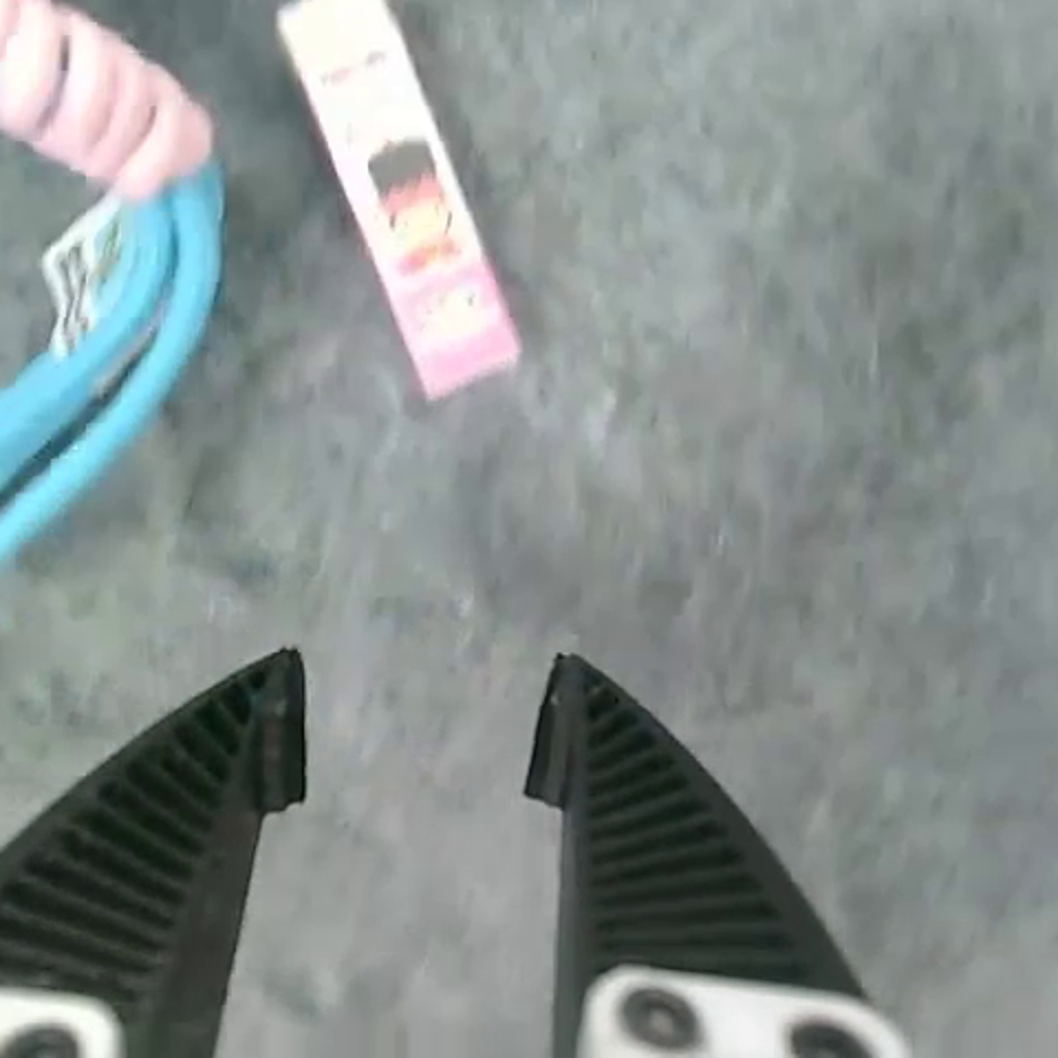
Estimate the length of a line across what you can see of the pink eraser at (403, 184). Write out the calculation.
Actual span ≈ 1.7 cm
Edge pixels: (351, 205), (452, 165)
Span in pixels = √((452 - 351)² + (205 - 165)²) = 109 px
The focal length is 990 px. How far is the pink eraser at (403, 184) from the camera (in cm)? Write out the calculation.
Distance from the camera = focal length · actual span / span in pixels = 990 · 1.7 / 109 = 15.4 cm
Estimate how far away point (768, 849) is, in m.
0.095
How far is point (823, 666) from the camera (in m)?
0.191
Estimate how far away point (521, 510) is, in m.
0.178
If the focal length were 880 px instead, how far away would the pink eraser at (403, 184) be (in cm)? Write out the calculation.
Distance from the camera = focal length · actual span / span in pixels = 880 · 1.7 / 109 = 13.7 cm
